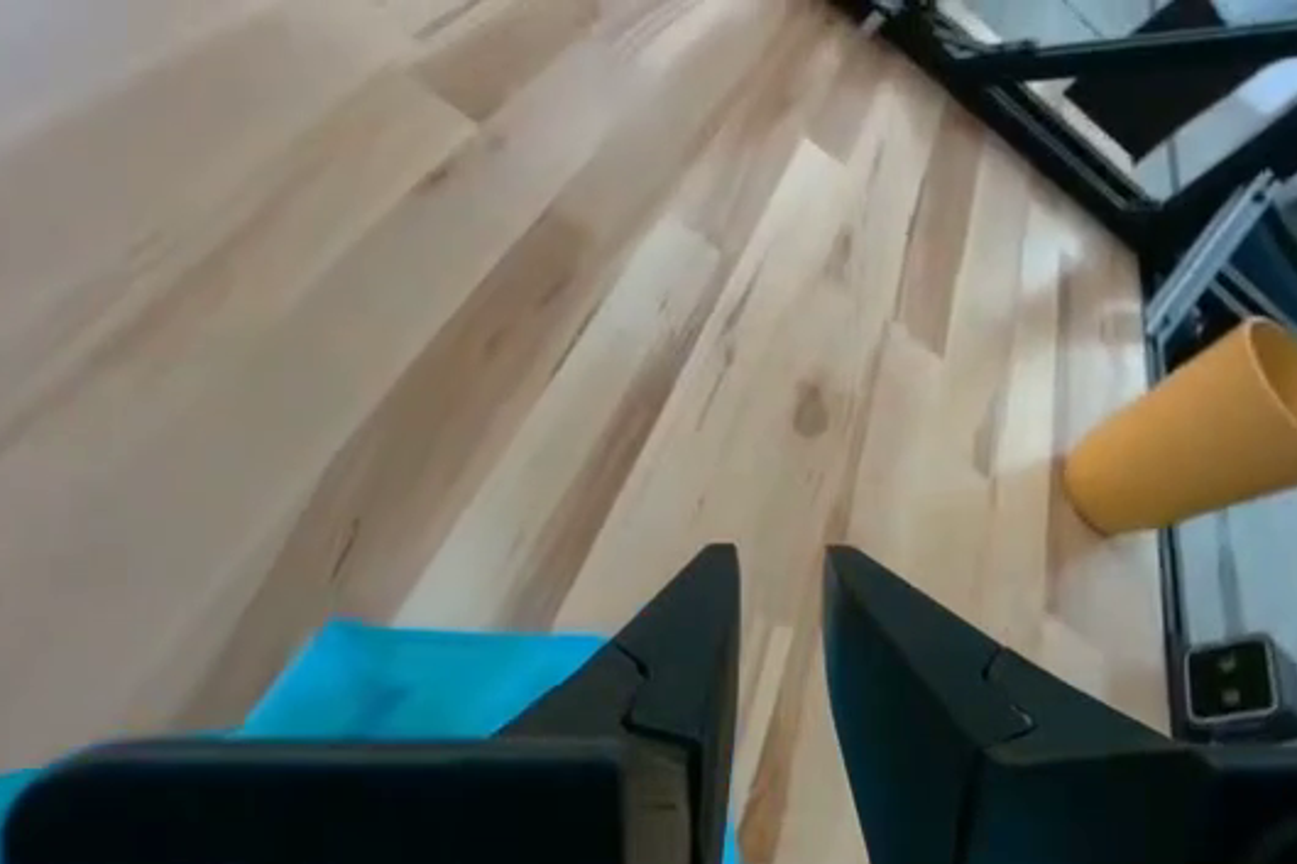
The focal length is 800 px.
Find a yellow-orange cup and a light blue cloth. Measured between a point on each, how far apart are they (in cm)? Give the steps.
Yellow-orange cup: pixel (1239, 429), depth ≈ 37.8 cm
Light blue cloth: pixel (380, 684), depth ≈ 21.5 cm
Offset across the image ≈ 35.0 cm
Depth offset = 37.8 - 21.5 = 16.3 cm
Distance = sqrt(offset across the image^2 + depth offset^2) = sqrt(35.0^2 + 16.3^2) = 38.6 cm
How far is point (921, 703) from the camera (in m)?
0.069
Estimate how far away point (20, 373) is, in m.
0.221
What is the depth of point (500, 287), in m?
0.323
